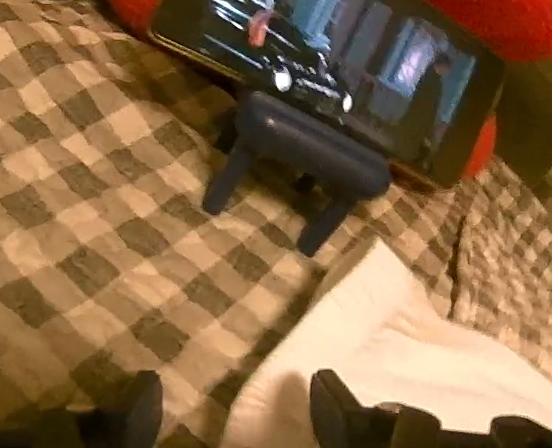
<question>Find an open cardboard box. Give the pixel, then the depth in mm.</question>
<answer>I can't answer that: there isn't an open cardboard box in the photo.</answer>
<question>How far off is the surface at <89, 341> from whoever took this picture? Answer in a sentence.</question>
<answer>Looking through the camera, the surface at <89, 341> is about 162 millimetres away.</answer>
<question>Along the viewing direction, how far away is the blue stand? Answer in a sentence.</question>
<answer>The blue stand lies at roughly 226 millimetres from the camera.</answer>
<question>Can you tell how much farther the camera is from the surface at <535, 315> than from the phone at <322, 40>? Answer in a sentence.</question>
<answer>The surface at <535, 315> is more remote from the camera than the phone at <322, 40> by 136 millimetres.</answer>
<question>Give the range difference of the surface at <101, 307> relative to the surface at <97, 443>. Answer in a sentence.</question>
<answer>Compared with the surface at <97, 443>, the surface at <101, 307> is farther from the lens by 82 millimetres.</answer>
